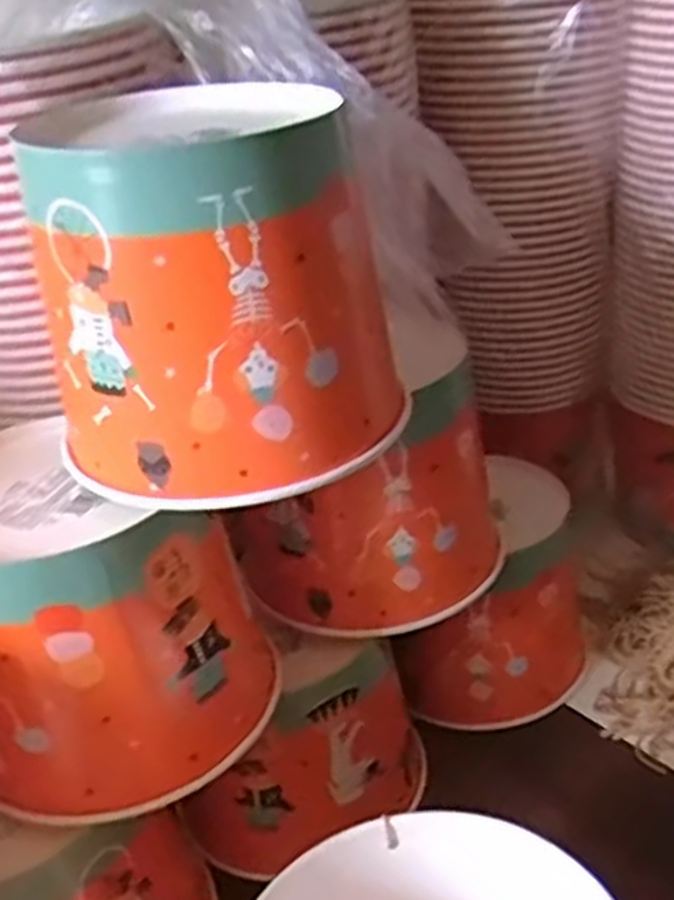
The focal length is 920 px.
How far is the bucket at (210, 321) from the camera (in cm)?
39.7
